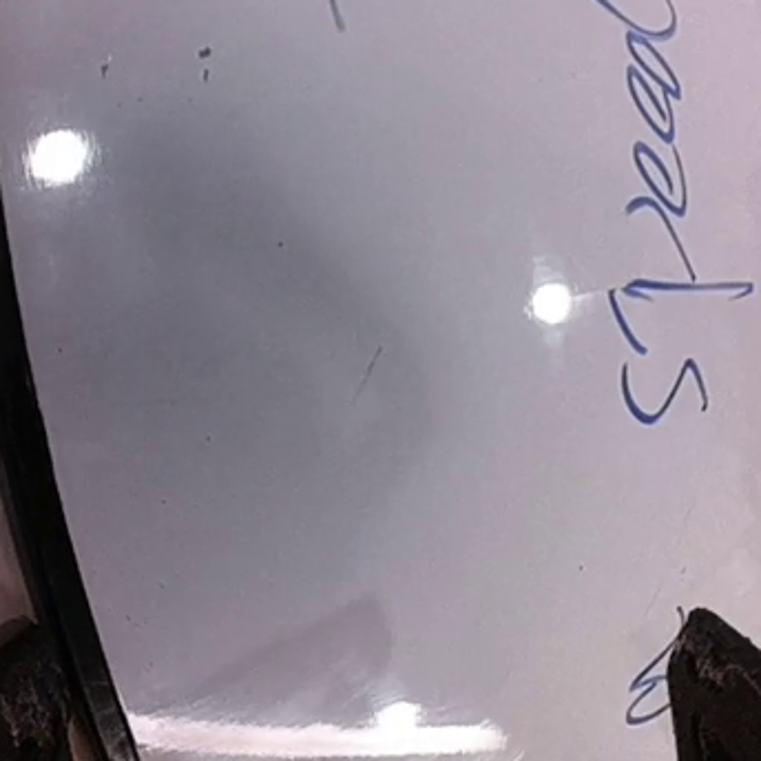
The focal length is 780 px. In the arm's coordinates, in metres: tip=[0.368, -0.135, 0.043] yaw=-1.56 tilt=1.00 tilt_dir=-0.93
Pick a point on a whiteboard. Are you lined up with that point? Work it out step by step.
Whiteboard: at (412, 69)
Spot straight below the gripper: (210, 614)
Offset right in the picture ≈ 0.045 m
Offset up in the picture ≈ 0.095 m
Picture right, in the arm's axes = (cos(yaw), sin(yaw)) = (cos(-1.56), sin(-1.56)) = (0.011, -1.000)
Picture up, in the arm's axes = (-sin(yaw), cos(yaw)) = (1.000, 0.011)
Move = offset right · picture right + offset up · picture up = 0.045 · (0.011, -1.000) + 0.095 · (1.000, 0.011) = (0.095, -0.044) m
Target = tip + move = (0.368, -0.135) + (0.095, -0.044) = (0.463, -0.179) m
Distance to move = √(0.095² + (-0.044)²) = 0.105 m
Lined up (within 0.02 m)? 0.105 ≥ 0.02, so no
